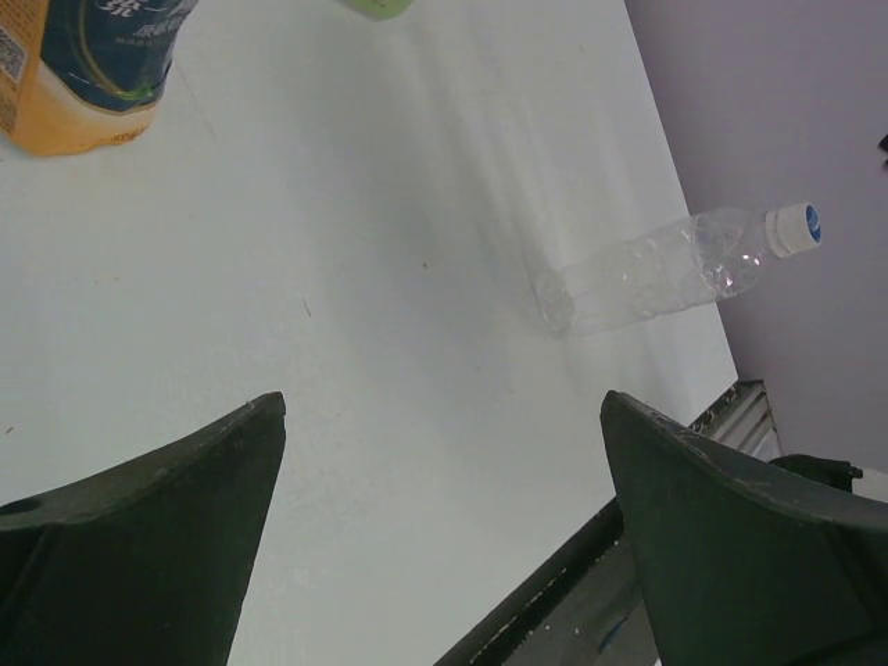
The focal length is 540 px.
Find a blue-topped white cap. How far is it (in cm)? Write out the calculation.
Pixel: (794, 225)
Endpoints: (786, 206), (800, 252)
Span in pixels = sqrt((800 - 786)**2 + (252 - 206)**2) = 48 px
Actual span ~ 3.0 cm
Depth = focal length * actual span / span in pixels = 540 * 3.0 / 48 = 33.8 cm
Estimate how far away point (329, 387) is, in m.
0.329
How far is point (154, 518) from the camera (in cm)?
8.4
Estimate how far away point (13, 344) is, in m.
0.230
